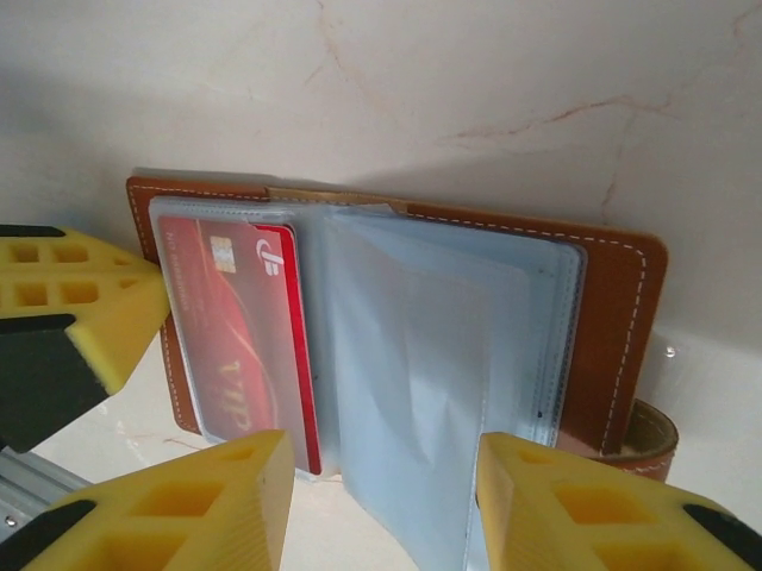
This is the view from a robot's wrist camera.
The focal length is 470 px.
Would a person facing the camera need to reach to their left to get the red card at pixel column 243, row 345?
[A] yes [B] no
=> B
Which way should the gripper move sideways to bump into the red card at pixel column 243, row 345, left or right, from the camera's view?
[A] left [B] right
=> A
